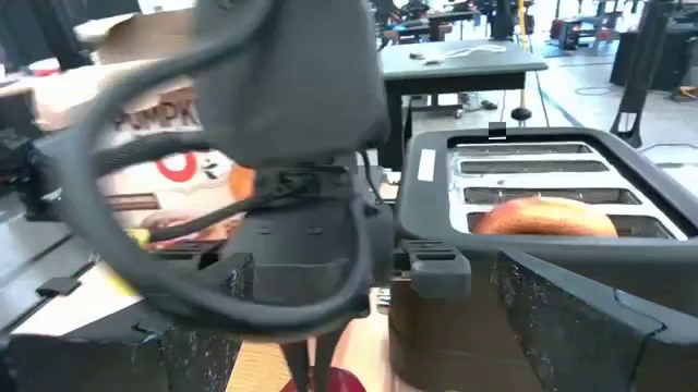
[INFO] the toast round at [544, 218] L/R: Right
